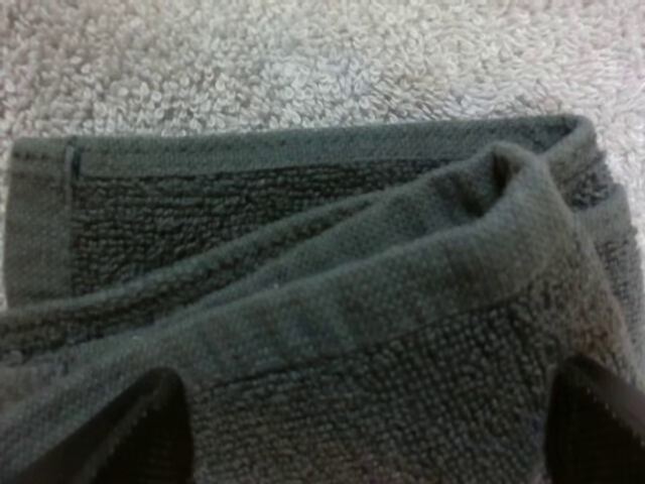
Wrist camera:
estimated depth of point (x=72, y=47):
12.4 cm
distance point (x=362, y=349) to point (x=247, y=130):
5.9 cm
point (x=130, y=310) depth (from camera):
10.8 cm
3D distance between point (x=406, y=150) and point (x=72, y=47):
7.0 cm
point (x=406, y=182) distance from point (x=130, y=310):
5.4 cm
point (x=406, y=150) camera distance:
11.8 cm
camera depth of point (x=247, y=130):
12.9 cm
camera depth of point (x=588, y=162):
10.6 cm
